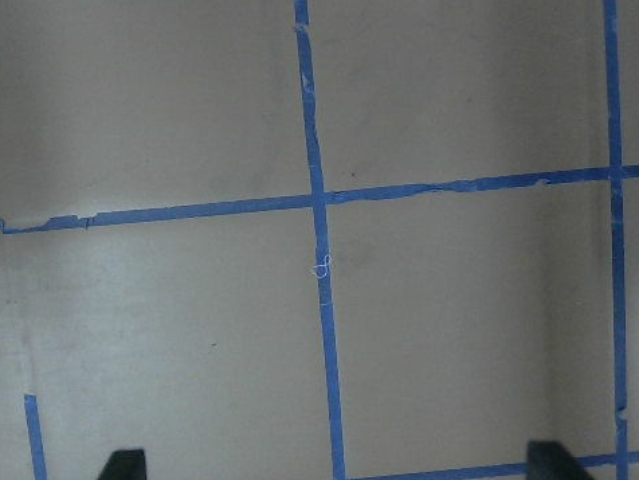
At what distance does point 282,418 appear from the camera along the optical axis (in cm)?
51.1

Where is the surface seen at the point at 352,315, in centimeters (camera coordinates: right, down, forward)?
(2.6, 6.0, 50.5)

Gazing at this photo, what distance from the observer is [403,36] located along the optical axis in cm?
48.1

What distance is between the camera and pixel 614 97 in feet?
1.636

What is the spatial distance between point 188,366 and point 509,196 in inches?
11.39

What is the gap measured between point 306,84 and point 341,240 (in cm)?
12.4

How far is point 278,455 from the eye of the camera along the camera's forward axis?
1.689ft

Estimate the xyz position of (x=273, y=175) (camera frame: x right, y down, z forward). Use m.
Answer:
(-0.036, -0.050, 0.487)

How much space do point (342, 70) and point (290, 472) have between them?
327mm

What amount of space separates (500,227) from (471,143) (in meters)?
0.071

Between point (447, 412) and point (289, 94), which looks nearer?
point (289, 94)

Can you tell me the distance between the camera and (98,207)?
1.574ft

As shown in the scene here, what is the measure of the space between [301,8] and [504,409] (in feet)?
1.178

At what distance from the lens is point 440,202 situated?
0.499 m

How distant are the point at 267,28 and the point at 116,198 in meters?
0.175

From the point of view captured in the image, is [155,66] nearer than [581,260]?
Yes

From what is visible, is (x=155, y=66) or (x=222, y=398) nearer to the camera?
(x=155, y=66)

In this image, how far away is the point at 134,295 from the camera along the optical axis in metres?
0.490

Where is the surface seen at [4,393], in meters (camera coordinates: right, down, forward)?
(-0.254, 0.124, 0.492)

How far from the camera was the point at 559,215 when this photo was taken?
1.663 ft

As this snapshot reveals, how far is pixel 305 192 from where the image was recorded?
1.608 feet
